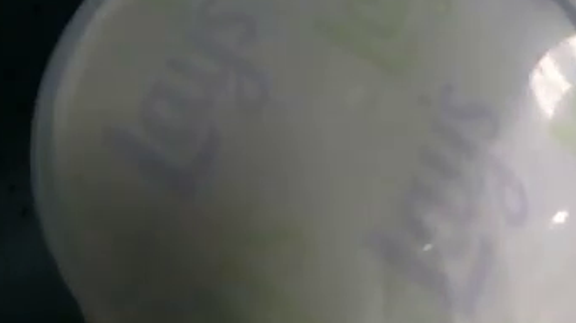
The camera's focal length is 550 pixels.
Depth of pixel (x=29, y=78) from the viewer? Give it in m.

Close to 0.312 metres.

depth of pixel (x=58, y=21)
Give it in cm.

Depth: 31.1 centimetres.

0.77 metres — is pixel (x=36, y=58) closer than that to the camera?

Yes

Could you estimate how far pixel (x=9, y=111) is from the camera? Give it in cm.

31.1 centimetres, roughly.

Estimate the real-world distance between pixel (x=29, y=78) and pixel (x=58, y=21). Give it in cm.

roughly 3.7 centimetres

